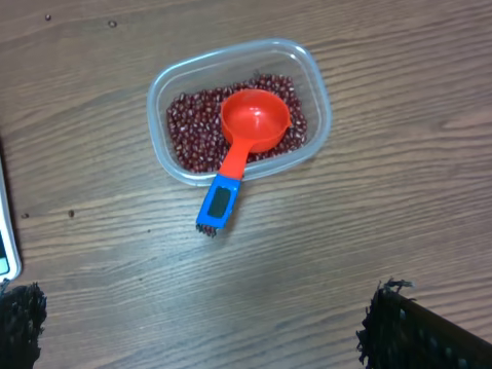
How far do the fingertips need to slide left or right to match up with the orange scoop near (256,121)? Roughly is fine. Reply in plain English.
The lateral shift required before the jaws line up with the orange scoop near (256,121) is 46 mm to the right.
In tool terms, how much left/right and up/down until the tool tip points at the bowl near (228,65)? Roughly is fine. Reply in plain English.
To point right at the bowl near (228,65), I need to shift 17 mm to the right and 41 mm up.
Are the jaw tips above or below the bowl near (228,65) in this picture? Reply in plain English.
The jaw tips appear below the bowl near (228,65) in the picture.
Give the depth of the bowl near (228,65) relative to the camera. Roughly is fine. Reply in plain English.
The distance from the camera to the bowl near (228,65) is 319 mm.
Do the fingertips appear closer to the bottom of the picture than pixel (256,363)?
No.
